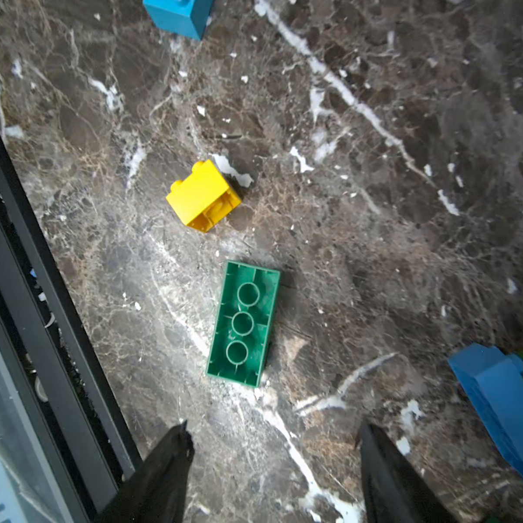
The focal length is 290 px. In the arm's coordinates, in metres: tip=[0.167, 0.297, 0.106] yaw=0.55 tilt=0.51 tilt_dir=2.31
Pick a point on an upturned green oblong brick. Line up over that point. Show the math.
Upturned green oblong brick: pixel (243, 324)
Going straight down, the gripper lands at: (288, 359)
Gap right in the picture: about -0.026 m
Gap up in the picture: about 0.023 m
Picture right, in the arm's axes = (cos(yaw), sin(yaw)) = (cos(0.55), sin(0.55)) = (0.853, 0.523)
Picture up, in the arm's axes = (-sin(yaw), cos(yaw)) = (-0.523, 0.853)
Move = gap right * picture right + gap up * picture up = -0.026 * (0.853, 0.523) + 0.023 * (-0.523, 0.853) = (-0.034, 0.006) m
Goal = tip + move = (0.167, 0.297) + (-0.034, 0.006) = (0.133, 0.303) m
Length of the move = sqrt((-0.034)^2 + 0.006^2) = 0.035 m
Lined up to begin with (within 0.02 m)? 0.035 >= 0.02, so no
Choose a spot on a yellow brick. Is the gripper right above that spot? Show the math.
Yellow brick: pixel (204, 195)
Going straight down, the gripper lands at: (288, 359)
Gap right in the picture: about -0.045 m
Gap up in the picture: about 0.090 m
Picture right, in the arm's axes = (cos(yaw), sin(yaw)) = (cos(0.55), sin(0.55)) = (0.853, 0.523)
Picture up, in the arm's axes = (-sin(yaw), cos(yaw)) = (-0.523, 0.853)
Move = gap right * picture right + gap up * picture up = -0.045 * (0.853, 0.523) + 0.090 * (-0.523, 0.853) = (-0.085, 0.053) m
Goal = tip + move = (0.167, 0.297) + (-0.085, 0.053) = (0.082, 0.350) m
Length of the move = sqrt((-0.085)^2 + 0.053^2) = 0.100 m
Lined up (within 0.02 m)? 0.100 >= 0.02, so no
